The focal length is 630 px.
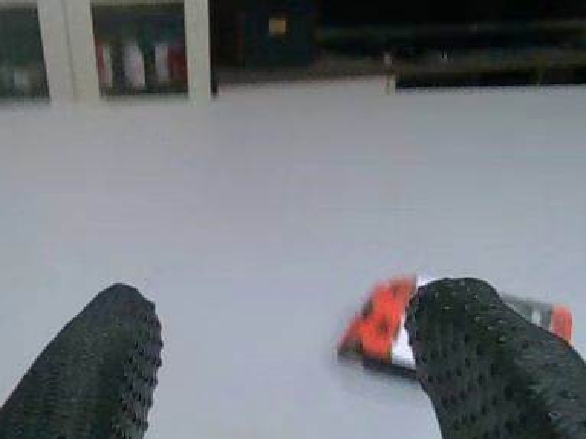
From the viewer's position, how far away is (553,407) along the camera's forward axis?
6.7 centimetres

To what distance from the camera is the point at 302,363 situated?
26.8 centimetres

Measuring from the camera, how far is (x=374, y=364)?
26.5 cm

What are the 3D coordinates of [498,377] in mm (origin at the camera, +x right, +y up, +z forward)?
(25, -19, 76)

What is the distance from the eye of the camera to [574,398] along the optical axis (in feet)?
0.221

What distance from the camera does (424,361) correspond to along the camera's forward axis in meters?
0.100

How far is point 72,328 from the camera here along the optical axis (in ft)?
0.262

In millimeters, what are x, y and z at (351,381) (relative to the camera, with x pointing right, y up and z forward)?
(24, -68, 258)

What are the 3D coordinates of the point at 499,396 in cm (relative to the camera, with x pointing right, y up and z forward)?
(2.5, -2.1, 7.5)

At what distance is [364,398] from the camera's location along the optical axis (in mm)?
248

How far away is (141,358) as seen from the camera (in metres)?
0.083

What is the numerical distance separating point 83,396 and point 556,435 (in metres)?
0.050

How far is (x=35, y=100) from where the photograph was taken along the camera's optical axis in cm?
136.8
